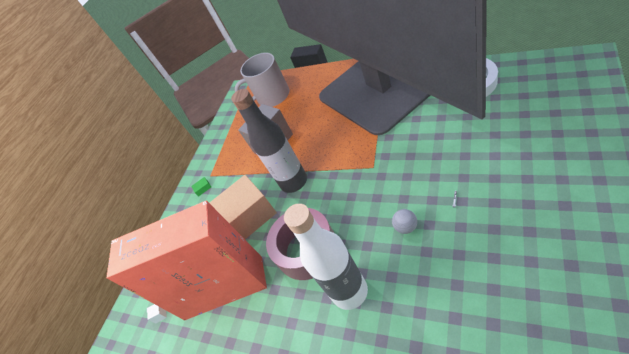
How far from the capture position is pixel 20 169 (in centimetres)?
88.3

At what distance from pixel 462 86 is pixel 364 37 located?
22.0 cm

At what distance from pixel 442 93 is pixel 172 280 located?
1.700 feet

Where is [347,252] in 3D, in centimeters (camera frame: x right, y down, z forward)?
(4.3, 9.9, 50.9)

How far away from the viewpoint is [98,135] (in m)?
1.06

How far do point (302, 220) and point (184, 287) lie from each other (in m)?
0.28

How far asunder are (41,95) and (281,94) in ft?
1.88

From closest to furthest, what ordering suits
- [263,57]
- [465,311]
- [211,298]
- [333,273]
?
[333,273]
[465,311]
[211,298]
[263,57]

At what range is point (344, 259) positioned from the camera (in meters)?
0.50

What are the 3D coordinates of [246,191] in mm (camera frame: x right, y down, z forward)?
(-126, 27, 720)

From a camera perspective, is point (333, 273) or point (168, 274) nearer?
point (333, 273)

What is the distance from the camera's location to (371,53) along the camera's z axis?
0.73 m

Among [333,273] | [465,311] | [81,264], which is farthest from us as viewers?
[81,264]

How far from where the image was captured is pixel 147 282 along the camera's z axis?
56.0 cm

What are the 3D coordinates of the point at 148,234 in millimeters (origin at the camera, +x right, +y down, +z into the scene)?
(-238, 82, 554)

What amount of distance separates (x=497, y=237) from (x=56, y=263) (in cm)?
99.9

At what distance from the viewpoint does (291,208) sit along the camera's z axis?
1.450 feet

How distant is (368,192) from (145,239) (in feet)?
1.24

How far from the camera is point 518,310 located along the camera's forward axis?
514 mm

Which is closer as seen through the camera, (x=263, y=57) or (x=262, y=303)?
(x=262, y=303)

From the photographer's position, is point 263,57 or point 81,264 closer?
point 263,57

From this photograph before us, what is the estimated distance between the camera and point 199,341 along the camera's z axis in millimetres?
638

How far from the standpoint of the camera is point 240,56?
2.09 metres
